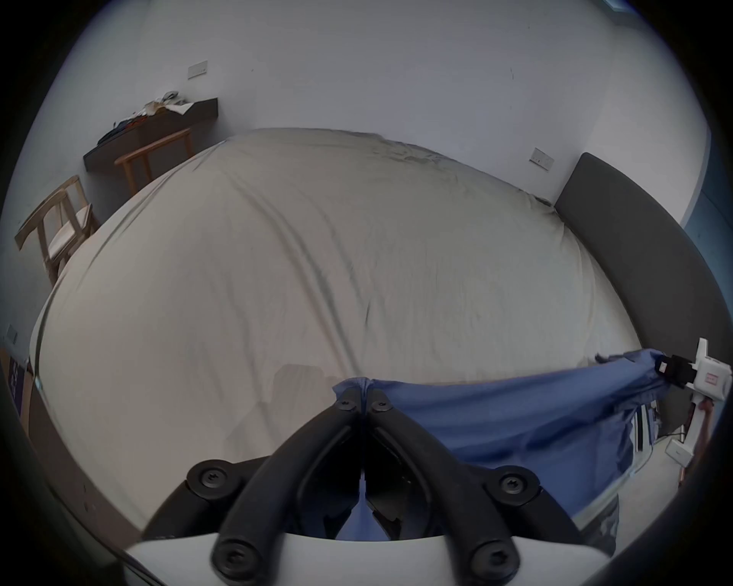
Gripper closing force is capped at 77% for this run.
Using depth, how far is the spot at pixel <250, 425> from the point at <516, 421>? Tell me briefly.

29.7 centimetres

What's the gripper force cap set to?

77%

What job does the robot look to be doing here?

Spreading or folding blue fabric

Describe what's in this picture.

A black gripper and a second robot gripper at the right hold a piece of blue fabric over a large bed with a pale sheet, with wooden chairs and a dark desk by the wall behind.

